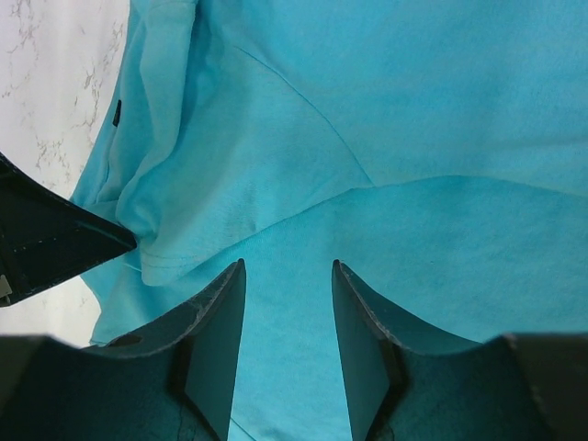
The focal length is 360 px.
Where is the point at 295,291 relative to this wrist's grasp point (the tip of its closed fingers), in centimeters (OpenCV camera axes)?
(0.4, 2.0, 5.8)

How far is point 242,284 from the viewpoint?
13.7cm

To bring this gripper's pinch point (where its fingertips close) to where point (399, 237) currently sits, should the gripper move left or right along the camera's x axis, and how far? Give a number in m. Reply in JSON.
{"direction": "right", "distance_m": 0.055}

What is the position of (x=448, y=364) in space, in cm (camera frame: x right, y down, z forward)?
(1.9, 1.7, 4.3)

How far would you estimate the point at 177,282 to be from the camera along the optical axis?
0.243m

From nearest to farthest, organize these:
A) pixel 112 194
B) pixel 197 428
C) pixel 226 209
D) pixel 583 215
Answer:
1. pixel 197 428
2. pixel 583 215
3. pixel 226 209
4. pixel 112 194

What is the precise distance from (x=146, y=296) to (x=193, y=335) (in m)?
0.203

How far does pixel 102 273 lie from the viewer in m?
0.281

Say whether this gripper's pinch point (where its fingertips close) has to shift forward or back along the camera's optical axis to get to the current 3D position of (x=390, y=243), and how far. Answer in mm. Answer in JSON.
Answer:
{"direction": "forward", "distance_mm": 32}

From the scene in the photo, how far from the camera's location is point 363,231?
186mm

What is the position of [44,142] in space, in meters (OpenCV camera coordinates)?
(-0.219, -0.069, 0.315)

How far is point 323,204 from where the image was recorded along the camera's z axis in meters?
0.195

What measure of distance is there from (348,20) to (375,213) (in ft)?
0.319

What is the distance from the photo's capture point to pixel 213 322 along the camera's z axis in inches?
3.56

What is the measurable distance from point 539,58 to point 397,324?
13.4 centimetres

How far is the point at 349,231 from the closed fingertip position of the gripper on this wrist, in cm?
5.4

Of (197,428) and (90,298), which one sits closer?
(197,428)

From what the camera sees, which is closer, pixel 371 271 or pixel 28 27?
pixel 371 271

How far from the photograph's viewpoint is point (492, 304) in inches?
6.37

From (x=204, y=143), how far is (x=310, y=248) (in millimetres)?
95

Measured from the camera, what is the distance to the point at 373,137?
0.173 meters

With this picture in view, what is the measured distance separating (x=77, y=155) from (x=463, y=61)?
28.9cm

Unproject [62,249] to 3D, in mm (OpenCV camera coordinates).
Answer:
(-130, 16, 201)

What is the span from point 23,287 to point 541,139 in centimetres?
24.6

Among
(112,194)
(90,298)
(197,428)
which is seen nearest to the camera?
(197,428)

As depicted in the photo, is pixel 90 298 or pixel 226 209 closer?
pixel 226 209

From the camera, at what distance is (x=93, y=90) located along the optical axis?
28.0 centimetres
